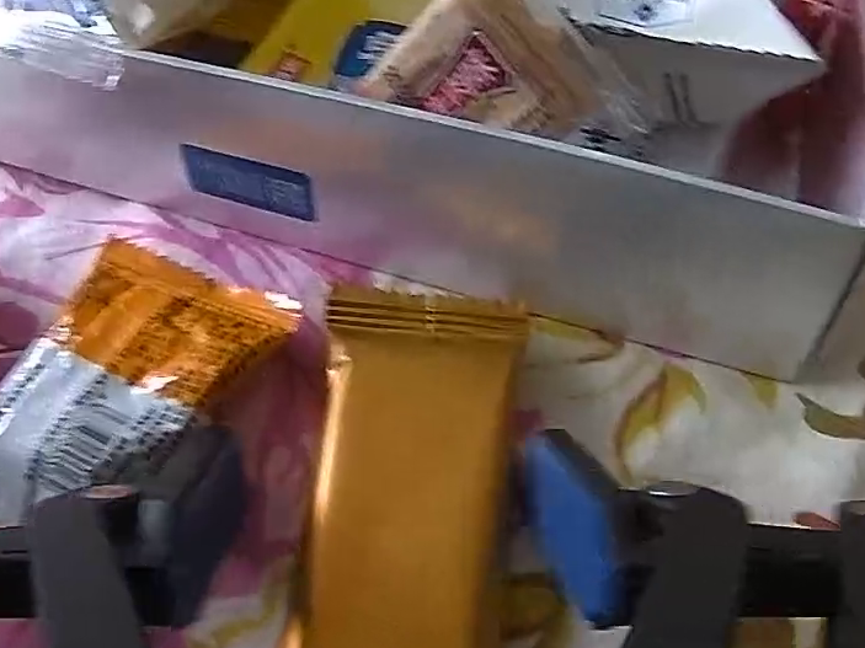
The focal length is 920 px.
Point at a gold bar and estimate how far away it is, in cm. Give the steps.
Location: (407, 498)
Edge pixels: (312, 491), (503, 514)
Apparent size = √((503 − 312)² + (514 − 491)²) = 192 px
Actual size ≈ 2.8 cm
Depth = focal length × actual size / apparent size = 920 × 2.8 / 192 = 13.4 cm
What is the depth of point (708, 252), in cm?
16.3
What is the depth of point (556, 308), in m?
0.187
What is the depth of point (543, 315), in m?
0.191
